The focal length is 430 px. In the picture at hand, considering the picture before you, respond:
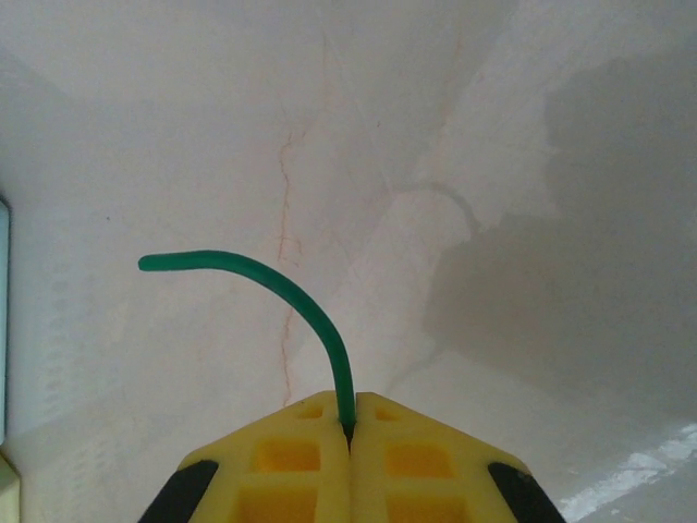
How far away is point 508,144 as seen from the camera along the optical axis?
0.09 metres

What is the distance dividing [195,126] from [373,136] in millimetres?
60

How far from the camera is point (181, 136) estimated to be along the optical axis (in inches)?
5.32

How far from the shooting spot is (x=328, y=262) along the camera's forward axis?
120 mm

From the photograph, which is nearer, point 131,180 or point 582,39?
point 582,39

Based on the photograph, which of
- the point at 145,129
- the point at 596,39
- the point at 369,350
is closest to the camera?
the point at 596,39

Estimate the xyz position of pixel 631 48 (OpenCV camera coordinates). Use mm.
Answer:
(51, -38, 76)

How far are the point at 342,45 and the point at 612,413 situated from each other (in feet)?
0.34

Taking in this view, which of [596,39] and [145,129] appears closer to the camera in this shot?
[596,39]

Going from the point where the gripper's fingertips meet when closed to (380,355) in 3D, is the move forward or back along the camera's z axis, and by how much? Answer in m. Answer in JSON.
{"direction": "forward", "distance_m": 0.025}

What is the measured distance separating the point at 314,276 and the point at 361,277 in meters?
0.01

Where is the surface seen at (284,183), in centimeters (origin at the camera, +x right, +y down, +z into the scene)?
(-1.7, -2.2, 12.0)

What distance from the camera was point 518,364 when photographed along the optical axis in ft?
0.33

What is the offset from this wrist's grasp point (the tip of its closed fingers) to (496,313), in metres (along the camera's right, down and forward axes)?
(0.034, -0.022, 0.006)

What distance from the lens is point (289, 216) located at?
12.2 centimetres

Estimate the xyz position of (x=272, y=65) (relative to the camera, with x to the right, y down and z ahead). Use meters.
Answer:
(-0.019, -0.051, 0.112)

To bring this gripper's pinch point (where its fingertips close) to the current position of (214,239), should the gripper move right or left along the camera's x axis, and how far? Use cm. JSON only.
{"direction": "left", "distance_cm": 4.5}

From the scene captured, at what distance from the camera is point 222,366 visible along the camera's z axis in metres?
0.15

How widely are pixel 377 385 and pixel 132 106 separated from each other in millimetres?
121

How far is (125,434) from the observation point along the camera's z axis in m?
0.20

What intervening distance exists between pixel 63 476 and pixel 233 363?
19.5 cm

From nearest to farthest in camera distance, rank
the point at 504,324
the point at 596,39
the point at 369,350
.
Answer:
1. the point at 596,39
2. the point at 504,324
3. the point at 369,350

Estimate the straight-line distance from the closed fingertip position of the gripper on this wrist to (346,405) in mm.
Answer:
16

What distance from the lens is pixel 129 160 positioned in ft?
0.49

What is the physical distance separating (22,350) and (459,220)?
0.846 ft

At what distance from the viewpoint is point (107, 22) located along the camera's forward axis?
138 mm

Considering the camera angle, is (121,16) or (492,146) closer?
(492,146)
